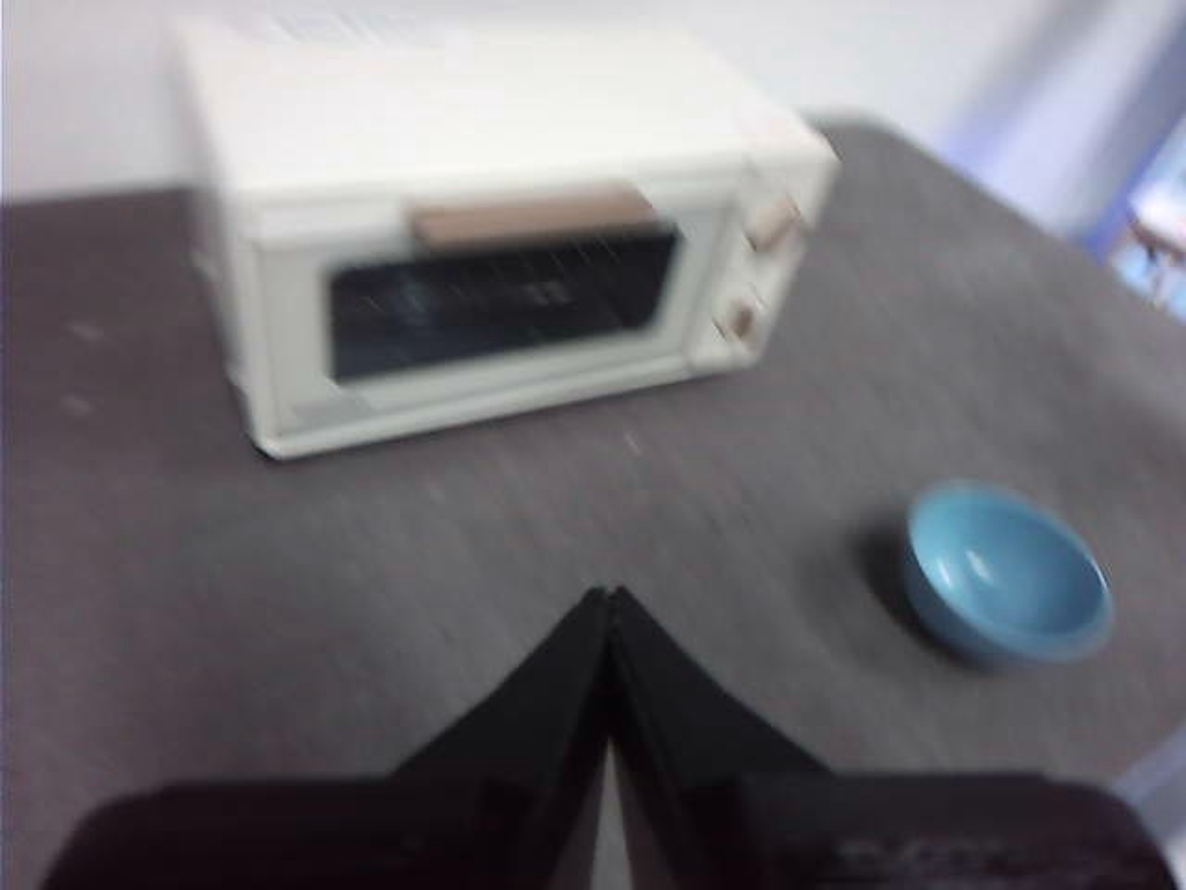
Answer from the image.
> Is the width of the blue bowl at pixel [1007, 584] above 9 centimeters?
Yes.
